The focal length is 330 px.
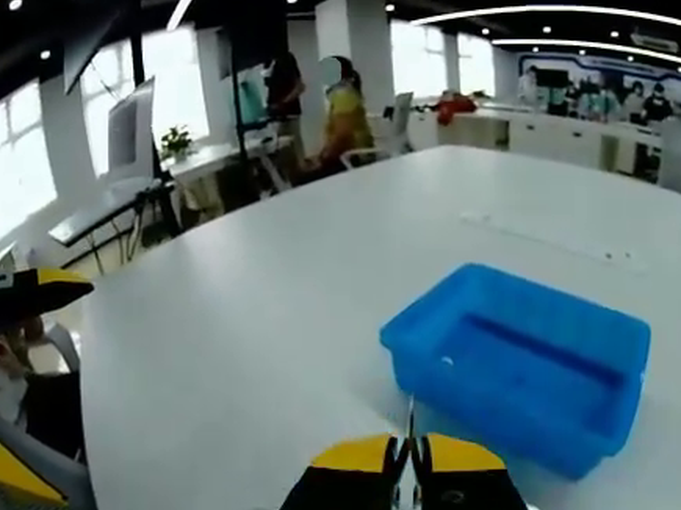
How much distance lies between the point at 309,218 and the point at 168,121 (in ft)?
13.98

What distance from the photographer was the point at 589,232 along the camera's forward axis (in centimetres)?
39.2

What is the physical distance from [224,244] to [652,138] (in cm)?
289.7

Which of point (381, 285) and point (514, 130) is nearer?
point (381, 285)

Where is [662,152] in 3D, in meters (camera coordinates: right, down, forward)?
(1.288, -0.471, 0.826)

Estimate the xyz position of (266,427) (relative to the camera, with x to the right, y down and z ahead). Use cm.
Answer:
(-5.9, 12.3, 21.5)

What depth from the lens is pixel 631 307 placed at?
238 millimetres

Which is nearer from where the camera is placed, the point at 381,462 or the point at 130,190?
the point at 381,462

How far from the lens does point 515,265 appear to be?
1.144ft

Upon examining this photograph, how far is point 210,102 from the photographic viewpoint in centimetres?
403.0

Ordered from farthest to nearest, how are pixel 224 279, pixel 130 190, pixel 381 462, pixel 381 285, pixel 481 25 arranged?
pixel 481 25, pixel 130 190, pixel 224 279, pixel 381 285, pixel 381 462

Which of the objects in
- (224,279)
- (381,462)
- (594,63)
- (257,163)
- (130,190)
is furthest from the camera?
(594,63)

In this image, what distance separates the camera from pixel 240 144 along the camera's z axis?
1.69 metres

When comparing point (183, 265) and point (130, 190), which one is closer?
point (183, 265)

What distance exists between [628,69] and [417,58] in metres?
3.52

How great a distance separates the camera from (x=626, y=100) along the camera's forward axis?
308.8cm

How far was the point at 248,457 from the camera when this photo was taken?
0.633 ft

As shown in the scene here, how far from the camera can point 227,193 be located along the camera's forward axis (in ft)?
8.54

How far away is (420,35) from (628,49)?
358.8 centimetres

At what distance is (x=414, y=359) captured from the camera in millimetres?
192

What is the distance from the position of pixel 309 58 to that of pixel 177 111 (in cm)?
201.4

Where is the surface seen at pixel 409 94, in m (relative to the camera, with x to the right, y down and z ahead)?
(0.385, -1.002, 1.852)

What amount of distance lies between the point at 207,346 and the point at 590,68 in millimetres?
5957
